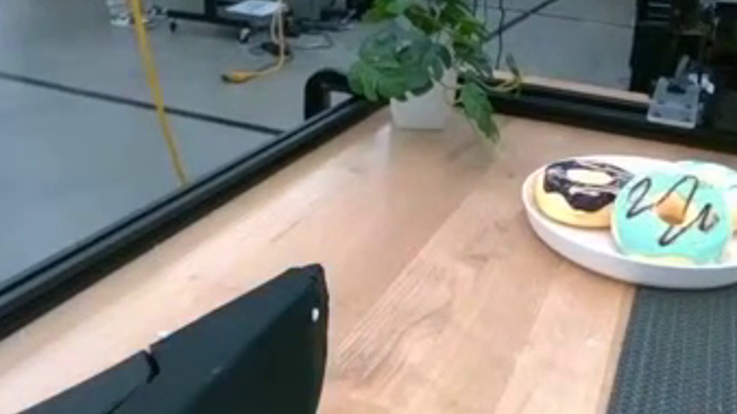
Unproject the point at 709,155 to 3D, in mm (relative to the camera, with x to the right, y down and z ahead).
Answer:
(344, -50, 666)

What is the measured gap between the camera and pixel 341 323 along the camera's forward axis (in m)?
0.43

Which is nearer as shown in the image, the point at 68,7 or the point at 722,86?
the point at 722,86

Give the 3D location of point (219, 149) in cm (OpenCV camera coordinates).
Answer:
(-55.0, -22.5, 279.6)

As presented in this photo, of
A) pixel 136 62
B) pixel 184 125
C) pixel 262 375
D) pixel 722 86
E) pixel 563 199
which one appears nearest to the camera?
pixel 262 375

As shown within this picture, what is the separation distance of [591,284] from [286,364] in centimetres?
40.3

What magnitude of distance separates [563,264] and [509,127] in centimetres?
28.3

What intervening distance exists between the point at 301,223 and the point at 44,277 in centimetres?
16.7

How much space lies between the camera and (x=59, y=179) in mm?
2551

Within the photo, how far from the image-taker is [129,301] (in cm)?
44.9

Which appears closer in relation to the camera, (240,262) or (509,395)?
(509,395)

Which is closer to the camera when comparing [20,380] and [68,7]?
[20,380]

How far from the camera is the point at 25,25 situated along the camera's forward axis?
445.2 cm

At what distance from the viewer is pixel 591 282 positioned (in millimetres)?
464

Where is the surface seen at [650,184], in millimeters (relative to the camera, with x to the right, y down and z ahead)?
(203, -16, 482)

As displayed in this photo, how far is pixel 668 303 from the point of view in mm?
438

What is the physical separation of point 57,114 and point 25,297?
9.611 ft

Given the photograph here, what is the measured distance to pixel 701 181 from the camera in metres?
0.47

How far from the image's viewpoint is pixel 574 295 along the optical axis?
0.45 m

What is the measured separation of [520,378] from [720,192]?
210 millimetres

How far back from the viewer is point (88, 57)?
3875 mm

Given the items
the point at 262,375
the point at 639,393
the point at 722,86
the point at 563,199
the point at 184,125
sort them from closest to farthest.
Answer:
the point at 262,375 → the point at 639,393 → the point at 563,199 → the point at 722,86 → the point at 184,125

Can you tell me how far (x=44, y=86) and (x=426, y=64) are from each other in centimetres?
321.7
